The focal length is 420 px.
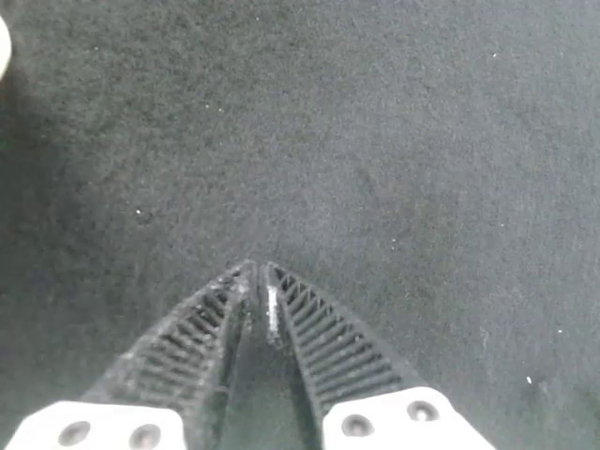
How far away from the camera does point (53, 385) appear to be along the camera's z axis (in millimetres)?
125

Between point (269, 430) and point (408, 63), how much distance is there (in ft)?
0.519

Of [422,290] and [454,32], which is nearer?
[422,290]

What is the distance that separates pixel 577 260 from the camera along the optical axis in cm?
20.6

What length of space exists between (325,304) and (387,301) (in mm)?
64

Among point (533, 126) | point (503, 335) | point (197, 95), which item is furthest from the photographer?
point (533, 126)

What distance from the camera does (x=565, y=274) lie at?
7.93 inches

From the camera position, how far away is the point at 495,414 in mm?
176

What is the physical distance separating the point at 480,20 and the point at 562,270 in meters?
0.127

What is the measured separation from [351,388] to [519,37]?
208mm

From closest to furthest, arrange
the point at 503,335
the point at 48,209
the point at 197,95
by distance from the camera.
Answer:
the point at 48,209, the point at 197,95, the point at 503,335

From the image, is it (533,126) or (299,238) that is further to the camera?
(533,126)

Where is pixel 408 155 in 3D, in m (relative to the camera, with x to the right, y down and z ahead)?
(0.048, -0.027, 0.182)

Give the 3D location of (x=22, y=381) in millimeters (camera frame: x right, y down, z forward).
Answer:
(-79, 47, 123)

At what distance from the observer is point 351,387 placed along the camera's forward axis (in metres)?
0.087

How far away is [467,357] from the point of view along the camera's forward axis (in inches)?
6.91

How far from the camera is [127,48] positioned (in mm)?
149

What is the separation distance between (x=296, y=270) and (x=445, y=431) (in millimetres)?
88

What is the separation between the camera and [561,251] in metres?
0.203

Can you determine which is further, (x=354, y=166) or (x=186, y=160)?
(x=354, y=166)

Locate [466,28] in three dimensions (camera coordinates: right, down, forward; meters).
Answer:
(0.082, -0.091, 0.206)

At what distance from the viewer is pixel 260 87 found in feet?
0.538

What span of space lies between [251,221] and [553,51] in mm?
189
